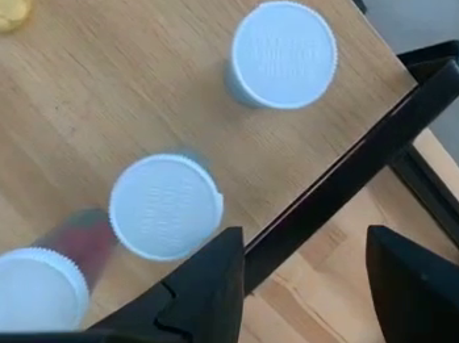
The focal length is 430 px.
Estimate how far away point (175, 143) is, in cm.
16.1
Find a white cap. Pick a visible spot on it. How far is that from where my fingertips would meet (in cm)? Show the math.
Where the fingertips would meet: pixel (313, 243), depth: about 10.9 cm
White cap: pixel (165, 206), depth: about 10.2 cm
Ahead = object depth - fingertip depth = 10.2 - 10.9 = -0.7 cm
Right of the fingertips: about -3.6 cm
Down from the fingertips: about -1.0 cm
Distance = sqrt(ahead^2 + right^2 + down^2) = sqrt((-0.7)^2 + (-3.6)^2 + (-1.0)^2) = 3.8 cm
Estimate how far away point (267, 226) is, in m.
0.172
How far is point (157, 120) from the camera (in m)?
0.158
